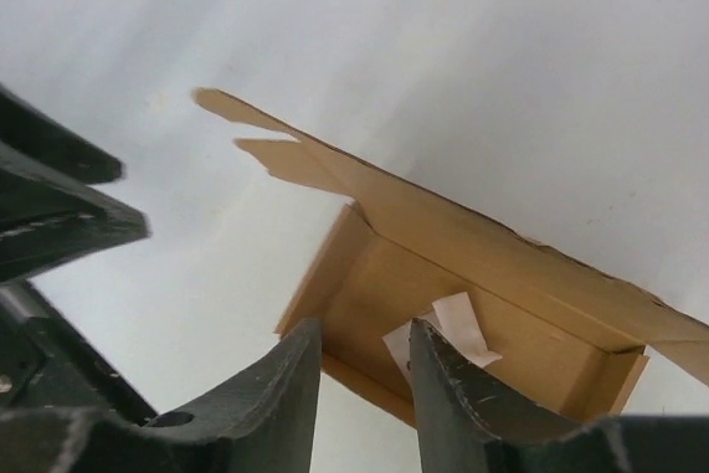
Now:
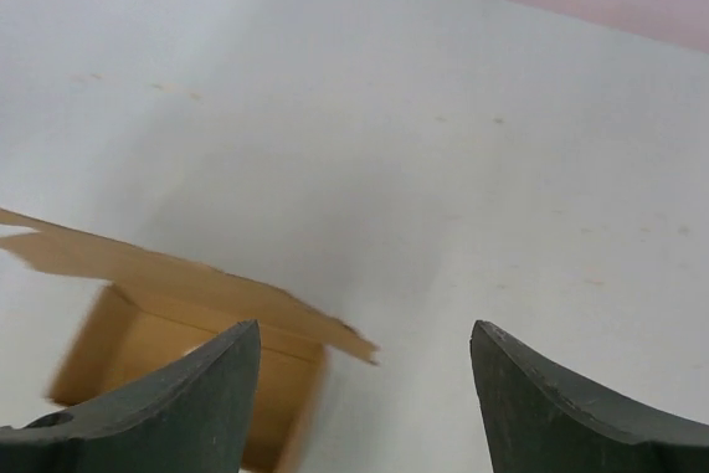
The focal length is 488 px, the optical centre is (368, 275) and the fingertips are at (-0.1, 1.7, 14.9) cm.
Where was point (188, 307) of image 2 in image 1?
[446, 246]
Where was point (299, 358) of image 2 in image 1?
[581, 339]
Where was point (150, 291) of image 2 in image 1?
[402, 221]
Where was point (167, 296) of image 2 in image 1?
[428, 232]
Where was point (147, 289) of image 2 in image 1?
[398, 219]
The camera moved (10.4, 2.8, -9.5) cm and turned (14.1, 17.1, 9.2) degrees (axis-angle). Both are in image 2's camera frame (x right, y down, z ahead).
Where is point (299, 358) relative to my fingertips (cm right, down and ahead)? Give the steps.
In image 1: (581, 339)
Lens distortion: small
With the camera's turn undone = (581, 339) rotated by (-14.1, -17.1, -9.2) degrees = (447, 434)
Parallax in x = 447 - 299 = 148 px
Pixels from centre = 447 - 368 = 79 px
Depth = (focal length * move right - pixels from centre * move ahead) / parallax = (488 * 10.4 - 79 * (-9.5)) / 148 = (5075.2 - (-750.5)) / 148 = 5825.7 / 148 = 39.4 cm
Right of the camera = (x - centre x) * depth / focal length = (299 - 368) * 39.4 / 488 = -5.6 cm
Down from the camera = (y - centre y) * depth / focal length = (358 - 275) * 39.4 / 488 = 6.7 cm
From the fingertips = (right, down, depth) - fingertips = (-5.6, 6.7, 39.4) - (-0.1, 1.7, 14.9) = (-5.5, 5.0, 24.5) cm
Would closing now pinch that exact spot? no
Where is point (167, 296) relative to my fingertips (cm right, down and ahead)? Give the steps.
In image 1: (428, 232)
Lens distortion: small
With the camera's turn undone = (428, 232) rotated by (-14.1, -17.1, -9.2) degrees = (283, 356)
Parallax in x = 283 - 167 = 116 px
Pixels from centre = 283 - 368 = -85 px
Depth = (focal length * move right - pixels from centre * move ahead) / parallax = (488 * 10.4 - (-85) * (-9.5)) / 116 = (5075.2 - 807.5) / 116 = 4267.7 / 116 = 36.8 cm
Right of the camera = (x - centre x) * depth / focal length = (167 - 368) * 36.8 / 488 = -15.2 cm
Down from the camera = (y - centre y) * depth / focal length = (296 - 275) * 36.8 / 488 = 1.6 cm
From the fingertips = (right, down, depth) - fingertips = (-15.2, 1.6, 36.8) - (-0.1, 1.7, 14.9) = (-15.1, -0.1, 21.9) cm
Would closing now pinch that exact spot? no
